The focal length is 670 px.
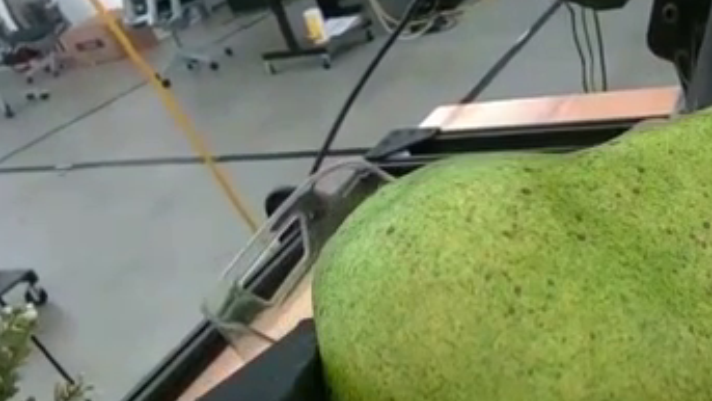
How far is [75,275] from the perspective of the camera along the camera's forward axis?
300.7cm

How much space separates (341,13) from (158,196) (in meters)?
2.222

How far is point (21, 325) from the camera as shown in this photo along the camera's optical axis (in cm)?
33.2

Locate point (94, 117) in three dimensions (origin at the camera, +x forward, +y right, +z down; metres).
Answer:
(5.319, -1.850, -0.594)

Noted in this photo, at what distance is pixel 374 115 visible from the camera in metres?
3.497

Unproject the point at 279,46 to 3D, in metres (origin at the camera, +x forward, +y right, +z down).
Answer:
(5.073, -0.523, -1.102)

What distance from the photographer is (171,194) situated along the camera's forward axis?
3.475 m

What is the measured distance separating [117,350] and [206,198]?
3.415 ft

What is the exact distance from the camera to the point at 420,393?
3.29 inches

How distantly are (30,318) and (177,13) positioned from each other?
5902 millimetres

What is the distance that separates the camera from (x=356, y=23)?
187.70 inches

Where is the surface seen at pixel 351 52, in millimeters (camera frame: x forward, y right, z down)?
(4681, -7, -995)

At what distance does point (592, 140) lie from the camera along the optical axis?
0.583 metres

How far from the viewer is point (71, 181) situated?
4171 mm

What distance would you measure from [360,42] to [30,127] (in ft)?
8.052

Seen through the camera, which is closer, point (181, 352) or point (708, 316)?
point (708, 316)

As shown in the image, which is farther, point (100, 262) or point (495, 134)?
point (100, 262)

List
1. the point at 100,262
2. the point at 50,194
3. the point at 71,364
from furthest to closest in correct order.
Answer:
the point at 50,194 > the point at 100,262 > the point at 71,364

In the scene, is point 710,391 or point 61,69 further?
point 61,69

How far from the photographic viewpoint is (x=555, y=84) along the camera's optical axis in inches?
121.82

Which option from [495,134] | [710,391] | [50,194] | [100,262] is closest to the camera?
[710,391]

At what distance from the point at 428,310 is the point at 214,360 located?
46.3 centimetres

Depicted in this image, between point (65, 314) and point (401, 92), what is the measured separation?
1.921 meters
